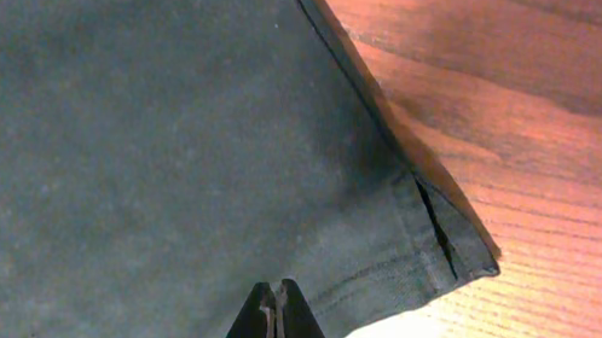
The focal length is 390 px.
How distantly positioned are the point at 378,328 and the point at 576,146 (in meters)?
0.09

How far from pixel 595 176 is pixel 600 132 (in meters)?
0.01

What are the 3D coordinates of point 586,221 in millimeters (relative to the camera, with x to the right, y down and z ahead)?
(93, 17, 133)

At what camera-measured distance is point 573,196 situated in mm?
133

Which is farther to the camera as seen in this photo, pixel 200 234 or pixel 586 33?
pixel 200 234

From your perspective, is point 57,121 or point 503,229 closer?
point 503,229

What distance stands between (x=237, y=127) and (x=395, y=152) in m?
0.06

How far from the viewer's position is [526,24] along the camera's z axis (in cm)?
12.7

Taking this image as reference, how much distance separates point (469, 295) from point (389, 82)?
0.08 m

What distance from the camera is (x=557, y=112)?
0.424ft

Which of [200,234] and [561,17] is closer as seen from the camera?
[561,17]

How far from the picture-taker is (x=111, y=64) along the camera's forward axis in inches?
6.03

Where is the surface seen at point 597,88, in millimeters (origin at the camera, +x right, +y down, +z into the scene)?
(91, -25, 126)

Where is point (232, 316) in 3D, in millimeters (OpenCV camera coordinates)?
(-29, 62, 162)

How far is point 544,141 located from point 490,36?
3.8cm

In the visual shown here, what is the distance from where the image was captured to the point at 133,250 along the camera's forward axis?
0.17m

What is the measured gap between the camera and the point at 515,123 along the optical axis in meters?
0.13

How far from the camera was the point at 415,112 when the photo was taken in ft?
0.45

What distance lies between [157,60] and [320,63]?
6.4 cm

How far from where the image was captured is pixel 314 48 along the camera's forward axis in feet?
0.46

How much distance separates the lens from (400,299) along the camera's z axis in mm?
148
